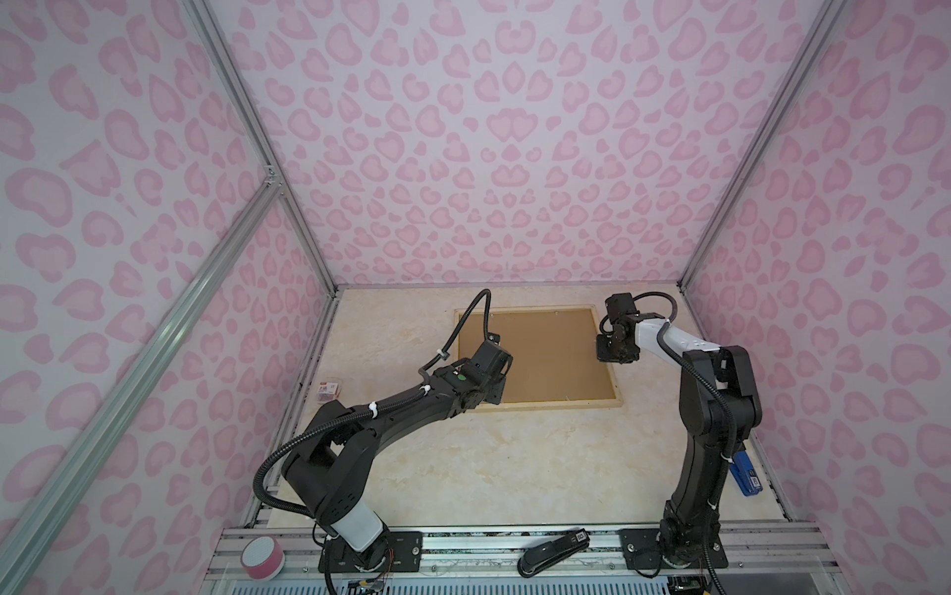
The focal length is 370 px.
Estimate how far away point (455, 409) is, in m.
0.625
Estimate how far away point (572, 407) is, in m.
0.947
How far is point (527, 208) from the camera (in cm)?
105.4
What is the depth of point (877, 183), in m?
0.661
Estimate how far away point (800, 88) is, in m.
0.785
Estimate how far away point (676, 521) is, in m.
0.661
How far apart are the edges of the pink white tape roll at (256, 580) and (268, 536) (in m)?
0.071
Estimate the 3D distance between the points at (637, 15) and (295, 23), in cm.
67.3
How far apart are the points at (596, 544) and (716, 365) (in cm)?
44.7
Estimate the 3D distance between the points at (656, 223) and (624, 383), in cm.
48.5
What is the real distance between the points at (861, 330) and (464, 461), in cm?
83.8
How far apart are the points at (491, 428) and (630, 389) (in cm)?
37.7
